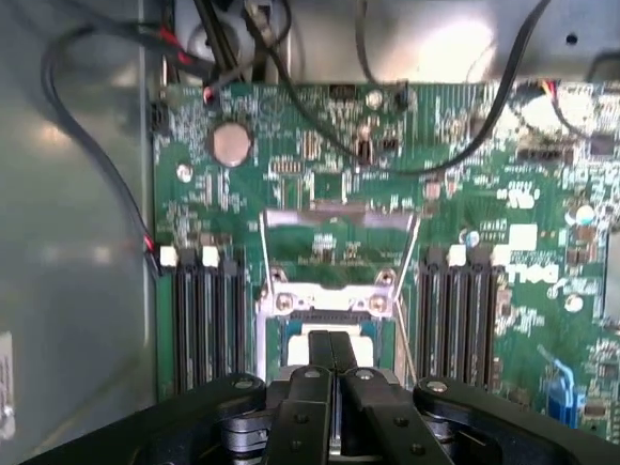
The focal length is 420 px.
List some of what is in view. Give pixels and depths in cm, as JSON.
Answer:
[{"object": "green motherboard", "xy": [308, 181], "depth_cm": 21.2}, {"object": "cpu", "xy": [297, 353], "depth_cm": 21.2}]

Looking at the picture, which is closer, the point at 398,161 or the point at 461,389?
the point at 461,389

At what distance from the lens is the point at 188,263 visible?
198 mm

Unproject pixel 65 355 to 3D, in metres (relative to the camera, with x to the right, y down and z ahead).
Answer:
(-0.086, 0.043, 0.144)

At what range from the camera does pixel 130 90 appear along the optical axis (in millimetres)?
191

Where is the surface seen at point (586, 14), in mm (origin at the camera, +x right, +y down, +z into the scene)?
(140, -111, 215)

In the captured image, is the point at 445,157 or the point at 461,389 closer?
the point at 461,389

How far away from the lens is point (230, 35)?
0.734 ft

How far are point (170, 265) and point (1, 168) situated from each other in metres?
0.096

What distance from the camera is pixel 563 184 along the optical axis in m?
0.209

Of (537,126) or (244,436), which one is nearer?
(244,436)

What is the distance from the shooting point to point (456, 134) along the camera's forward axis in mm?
208

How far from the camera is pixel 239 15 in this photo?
22.3cm

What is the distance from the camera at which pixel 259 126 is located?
0.210m

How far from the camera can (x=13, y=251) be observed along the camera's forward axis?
0.387 feet

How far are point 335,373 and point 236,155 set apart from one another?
0.413ft

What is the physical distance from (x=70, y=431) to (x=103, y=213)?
3.25 inches

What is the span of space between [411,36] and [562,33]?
7.6cm
